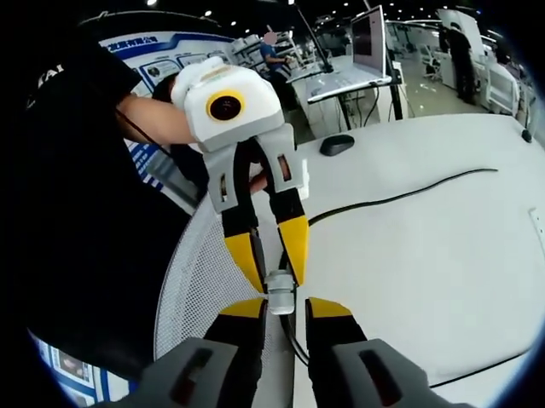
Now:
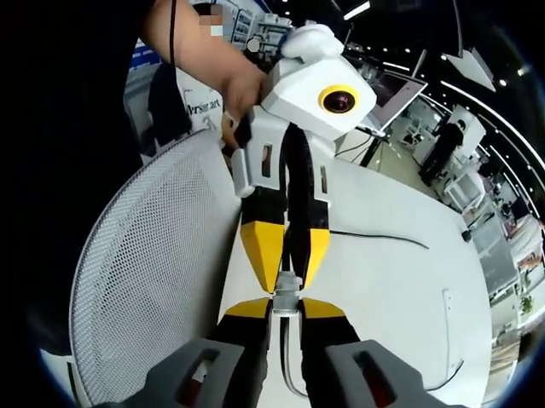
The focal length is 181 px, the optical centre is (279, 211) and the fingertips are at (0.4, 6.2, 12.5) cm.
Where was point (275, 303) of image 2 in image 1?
[270, 302]
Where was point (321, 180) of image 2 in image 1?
[281, 170]
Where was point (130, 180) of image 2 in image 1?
[181, 237]
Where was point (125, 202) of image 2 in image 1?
[183, 254]
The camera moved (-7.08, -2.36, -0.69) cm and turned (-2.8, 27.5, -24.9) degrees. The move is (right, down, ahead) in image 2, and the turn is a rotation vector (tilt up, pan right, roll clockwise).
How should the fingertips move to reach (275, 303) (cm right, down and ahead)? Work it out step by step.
In image 1: (270, 302)
Lens distortion: small
Without the rotation = (270, 302) rotated by (2.8, -27.5, 24.9) degrees = (131, 274)
Shift in x = 131 - 275 = -144 px
Pixels from centre = 131 - 279 = -148 px
Depth = (focal length · move right - pixels from centre · move ahead) / shift = (181 · (-7.08) - (-148) · (-0.69)) / (-144) = (-1281.48 - 102.12) / (-144) = -1383.6 / (-144) = 9.6 cm
Right of the camera ≈ -0.3 cm
Down from the camera ≈ 5.4 cm
Offset = (right, down, depth) - fingertips = (-0.3, 5.4, 9.6) - (0.4, 6.2, 12.5) = (-0.7, -0.8, -2.9) cm
Between the fingers? maybe
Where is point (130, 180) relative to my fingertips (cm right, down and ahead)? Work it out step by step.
In image 1: (181, 237)
Lens distortion: too large to triangulate
Depth ≈ 15.0 cm
Right of the camera ≈ -16.8 cm
Down from the camera ≈ -3.6 cm
Offset = (right, down, depth) - fingertips = (-16.8, -3.6, 15.0) - (0.4, 6.2, 12.5) = (-17.2, -9.8, 2.5) cm
Between the fingers? no
